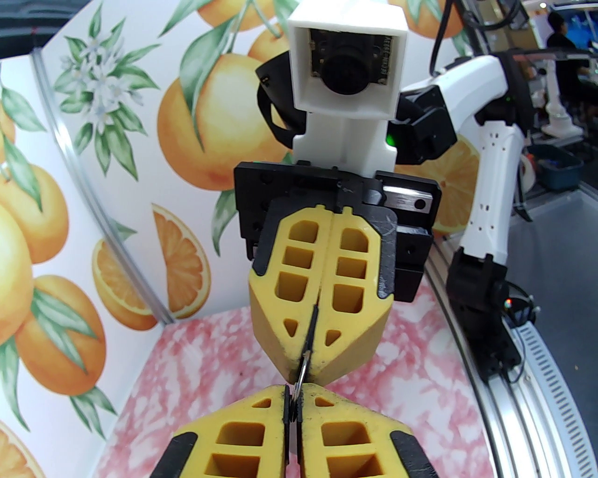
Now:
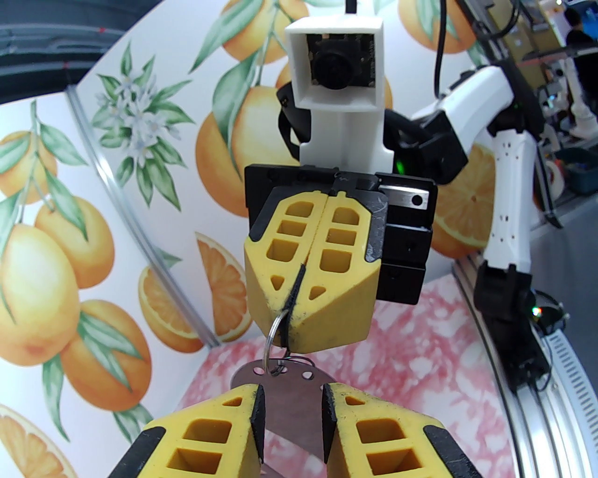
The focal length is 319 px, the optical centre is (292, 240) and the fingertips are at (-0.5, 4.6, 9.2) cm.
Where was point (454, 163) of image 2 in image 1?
[445, 141]
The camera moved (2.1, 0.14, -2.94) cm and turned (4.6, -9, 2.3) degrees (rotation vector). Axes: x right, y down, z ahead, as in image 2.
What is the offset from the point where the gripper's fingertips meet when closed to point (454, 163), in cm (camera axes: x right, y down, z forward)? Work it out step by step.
Match in image 1: (445, 141)
Lens distortion: small
Without the rotation = (445, 141) rotated by (-4.6, 9, -2.3) degrees = (504, 153)
Shift in x = 504 − 454 = 50 px
Pixels from centre = 504 − 292 = 212 px
Depth = (focal length × move right − pixels from centre × move ahead) / shift = (319 × 2.1 − 212 × (-2.94)) / 50 = (669.9 − (-623.28)) / 50 = 1293.18 / 50 = 25.9 cm
Right of the camera ≈ 15.2 cm
Down from the camera ≈ -7.1 cm
From the fingertips = (right, down, depth) − fingertips = (15.2, -7.1, 25.9) − (-0.5, 4.6, 9.2) = (15.7, -11.7, 16.7) cm
Is that point where the fingertips would close? no
